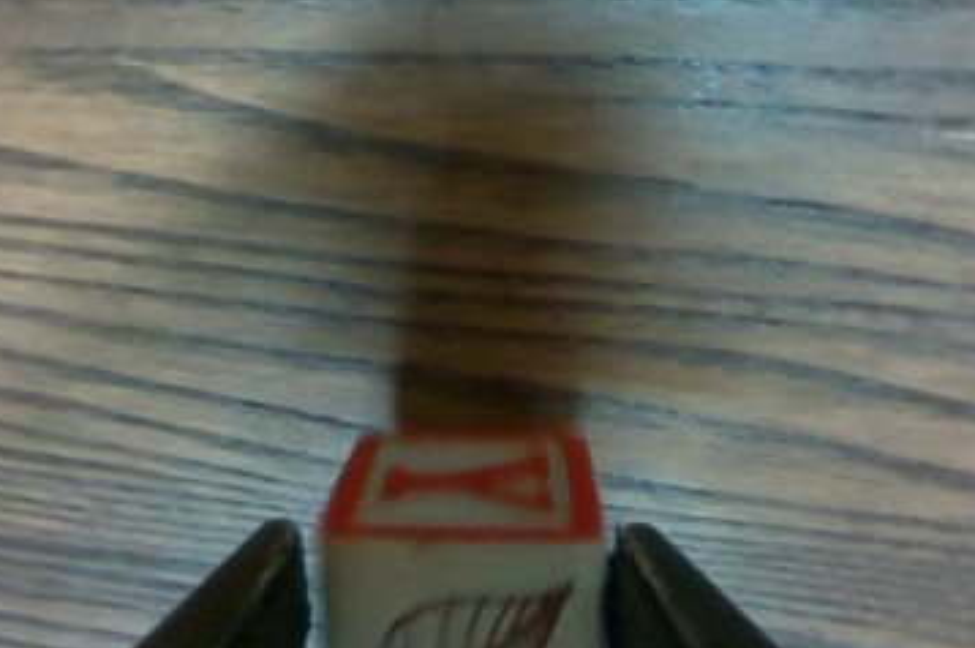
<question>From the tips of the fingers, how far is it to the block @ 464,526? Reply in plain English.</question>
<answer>Distance from the claw tips to the block @ 464,526 is estimated at 9 millimetres.</answer>
